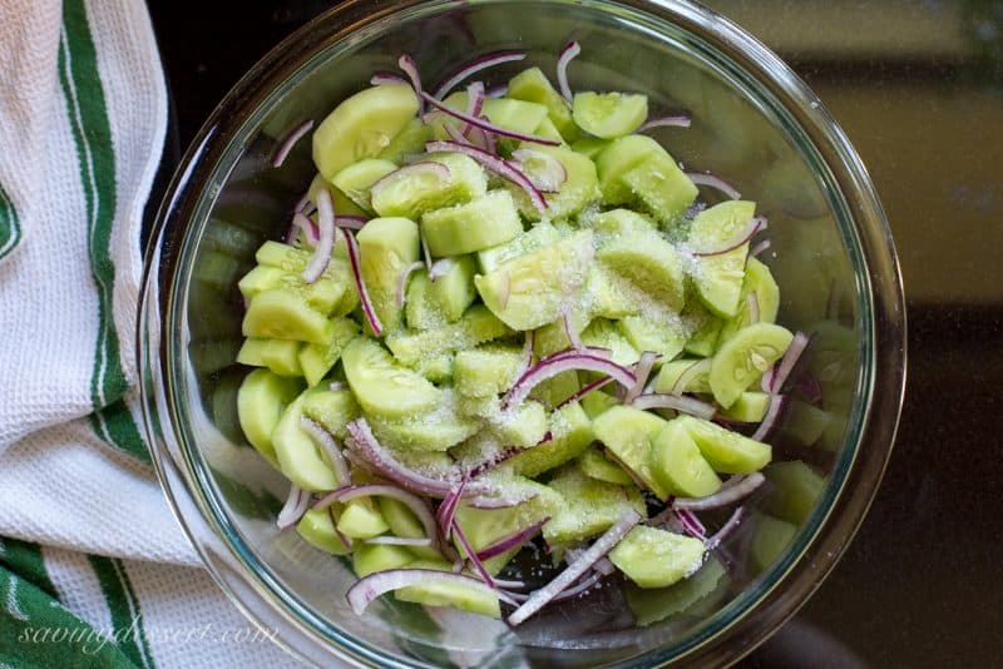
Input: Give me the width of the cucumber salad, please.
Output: approximately 198 mm
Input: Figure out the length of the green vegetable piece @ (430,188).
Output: approximately 40 mm
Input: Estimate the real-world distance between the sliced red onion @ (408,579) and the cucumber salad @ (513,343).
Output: approximately 91 mm
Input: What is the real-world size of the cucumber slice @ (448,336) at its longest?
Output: approximately 40 mm
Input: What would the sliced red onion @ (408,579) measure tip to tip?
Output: approximately 57 mm
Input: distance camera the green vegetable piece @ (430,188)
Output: approximately 533 mm
